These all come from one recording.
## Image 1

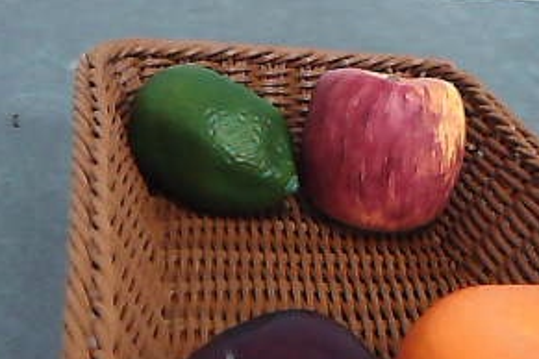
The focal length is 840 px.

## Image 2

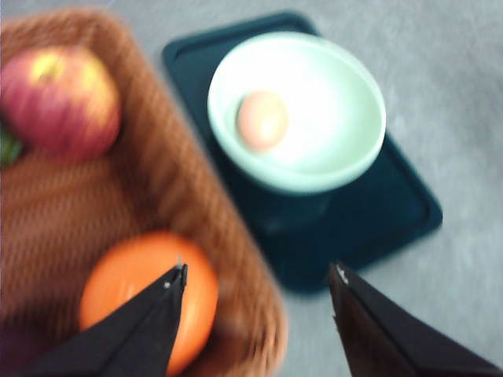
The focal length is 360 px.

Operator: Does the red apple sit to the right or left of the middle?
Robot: Left
